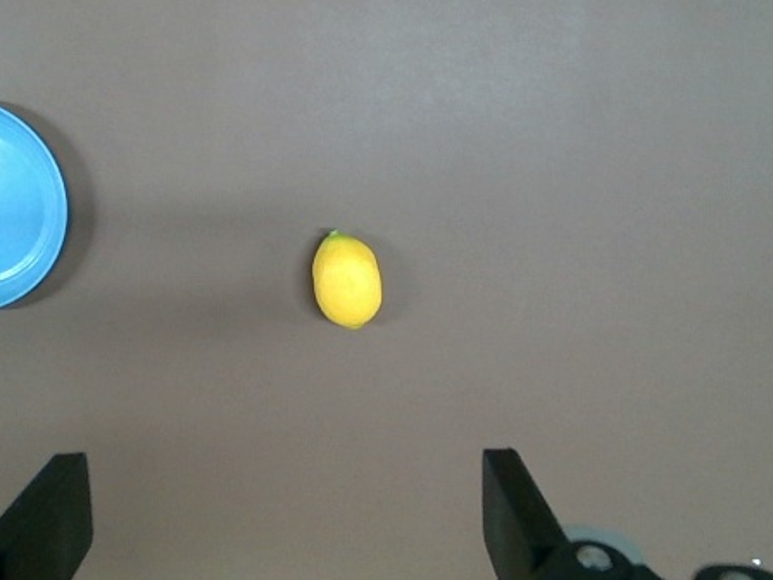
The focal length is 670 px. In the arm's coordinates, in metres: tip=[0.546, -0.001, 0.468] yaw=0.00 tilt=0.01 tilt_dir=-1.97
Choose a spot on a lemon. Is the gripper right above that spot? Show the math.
Lemon: at (345, 264)
Going straight down, the gripper lands at: (318, 216)
Error right in the picture ≈ 0.025 m
Error up in the picture ≈ -0.034 m
Picture right, in the arm's axes = (cos(yaw), sin(yaw)) = (cos(0.00), sin(0.00)) = (1.000, 0.000)
Picture up, in the arm's axes = (-sin(yaw), cos(yaw)) = (0.000, 1.000)
Move = error right · picture right + error up · picture up = 0.025 · (1.000, 0.000) + (-0.034) · (0.000, 1.000) = (0.025, -0.034) m
New position = tip + move = (0.546, -0.001) + (0.025, -0.034) = (0.571, -0.035) m
Distance to move = √(0.025² + (-0.034)²) = 0.042 m
Lined up (within 0.02 m)? 0.042 ≥ 0.02, so no
